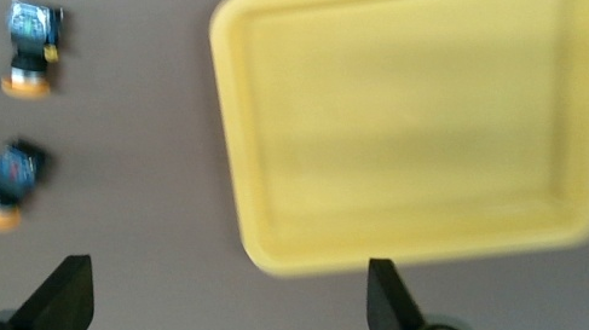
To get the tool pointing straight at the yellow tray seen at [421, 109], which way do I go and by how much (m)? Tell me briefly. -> Shift it 0.156 metres right and 0.019 metres up.
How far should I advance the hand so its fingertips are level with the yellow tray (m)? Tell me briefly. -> 0.269 metres forward.
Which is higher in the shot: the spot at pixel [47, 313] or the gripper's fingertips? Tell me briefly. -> The gripper's fingertips are higher in the shot.
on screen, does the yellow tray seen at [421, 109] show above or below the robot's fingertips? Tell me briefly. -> The yellow tray seen at [421, 109] appears above the robot's fingertips in the picture.
